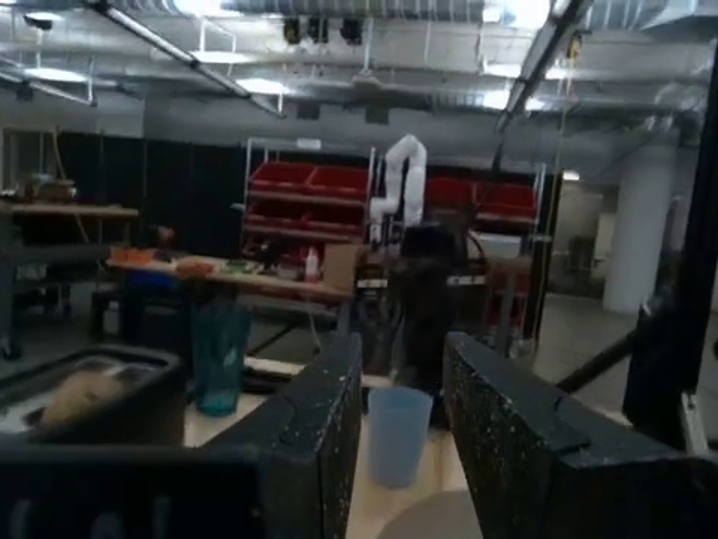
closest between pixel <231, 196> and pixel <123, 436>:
Pixel <123, 436>
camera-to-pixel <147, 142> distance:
14.2 feet
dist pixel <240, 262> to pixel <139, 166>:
5.8 feet
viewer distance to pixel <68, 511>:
0.1 feet
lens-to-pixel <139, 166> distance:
14.1 feet
